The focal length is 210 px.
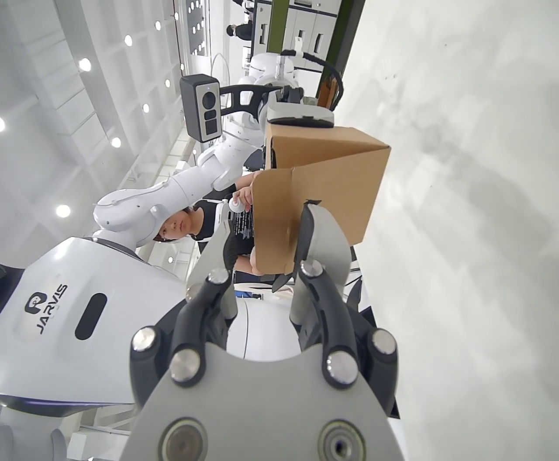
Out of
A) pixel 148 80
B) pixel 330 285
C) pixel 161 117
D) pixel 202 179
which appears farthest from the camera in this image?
pixel 161 117

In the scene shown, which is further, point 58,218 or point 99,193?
point 99,193

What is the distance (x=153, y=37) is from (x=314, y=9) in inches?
211.37

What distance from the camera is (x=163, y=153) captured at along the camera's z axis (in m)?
5.27

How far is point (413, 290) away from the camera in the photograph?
0.24 meters

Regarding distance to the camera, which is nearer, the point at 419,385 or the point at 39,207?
the point at 419,385

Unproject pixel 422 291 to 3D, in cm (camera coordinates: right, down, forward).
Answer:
(18.0, 8.4, 23.0)

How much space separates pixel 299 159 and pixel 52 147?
460.3cm

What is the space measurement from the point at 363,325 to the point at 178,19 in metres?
7.45

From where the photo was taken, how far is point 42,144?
2.91 m

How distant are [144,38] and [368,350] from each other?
661.9 centimetres

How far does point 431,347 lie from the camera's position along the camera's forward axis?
0.689ft

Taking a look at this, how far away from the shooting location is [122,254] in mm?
395

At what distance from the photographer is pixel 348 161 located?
13.5 cm

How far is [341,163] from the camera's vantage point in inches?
5.28

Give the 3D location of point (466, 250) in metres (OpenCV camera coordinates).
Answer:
(0.186, 0.029, 0.180)

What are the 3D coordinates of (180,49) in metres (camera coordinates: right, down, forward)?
(-2.384, -4.613, 5.387)

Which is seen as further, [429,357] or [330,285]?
[429,357]

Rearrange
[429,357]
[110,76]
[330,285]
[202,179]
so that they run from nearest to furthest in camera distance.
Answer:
[330,285] → [429,357] → [202,179] → [110,76]

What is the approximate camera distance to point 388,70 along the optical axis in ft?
0.99

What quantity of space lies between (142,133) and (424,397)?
19.320 ft

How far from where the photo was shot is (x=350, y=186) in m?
0.14

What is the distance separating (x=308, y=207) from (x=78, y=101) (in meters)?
5.05
